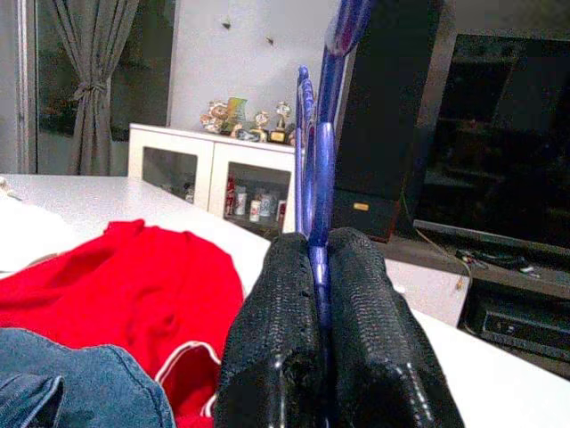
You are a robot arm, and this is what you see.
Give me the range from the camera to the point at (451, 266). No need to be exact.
120 cm

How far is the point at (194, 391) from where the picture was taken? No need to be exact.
29 cm

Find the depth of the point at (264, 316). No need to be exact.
6 cm

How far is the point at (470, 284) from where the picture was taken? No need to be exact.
121 cm

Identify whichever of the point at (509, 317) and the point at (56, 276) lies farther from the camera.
The point at (509, 317)

